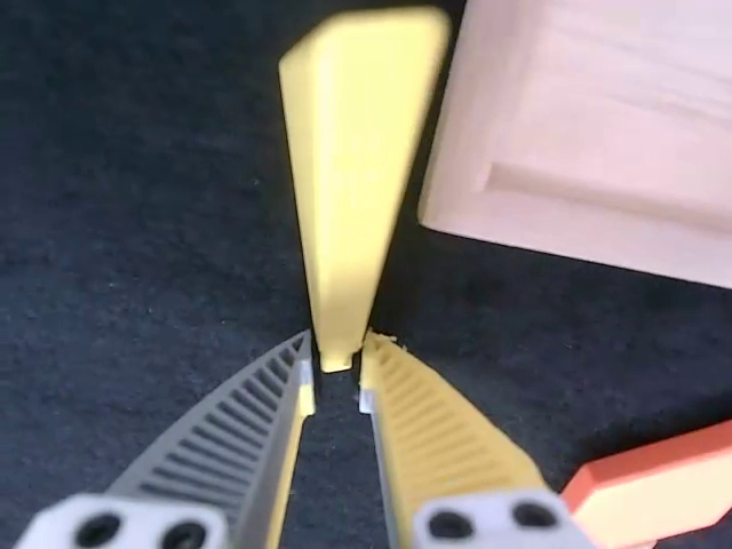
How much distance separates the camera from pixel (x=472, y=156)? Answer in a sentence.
The photo places pixel (x=472, y=156) at a depth of 9.7 centimeters.
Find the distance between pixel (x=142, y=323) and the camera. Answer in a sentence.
Pixel (x=142, y=323) is at a depth of 11.7 centimeters.
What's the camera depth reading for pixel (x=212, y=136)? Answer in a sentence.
Relative to the camera, pixel (x=212, y=136) sits at a depth of 9.8 centimeters.
